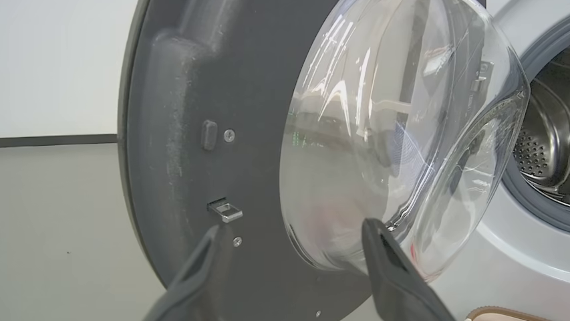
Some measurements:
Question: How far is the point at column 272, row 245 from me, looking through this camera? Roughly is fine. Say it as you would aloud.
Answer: Twenty-two centimetres.

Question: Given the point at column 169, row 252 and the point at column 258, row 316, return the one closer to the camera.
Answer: The point at column 169, row 252.

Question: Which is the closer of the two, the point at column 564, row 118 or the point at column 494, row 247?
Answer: The point at column 494, row 247.

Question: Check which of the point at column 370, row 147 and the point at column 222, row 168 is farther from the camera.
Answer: The point at column 370, row 147.

